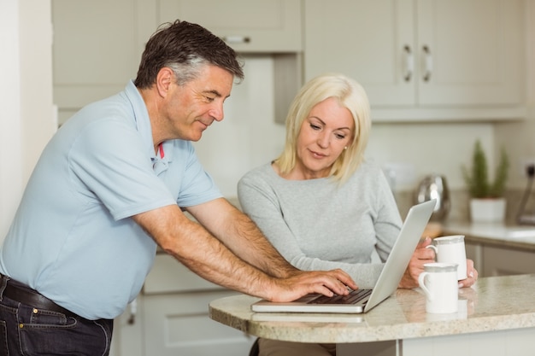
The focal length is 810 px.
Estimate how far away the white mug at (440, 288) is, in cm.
163.7
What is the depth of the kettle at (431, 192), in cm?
397.7
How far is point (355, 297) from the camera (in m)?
1.670
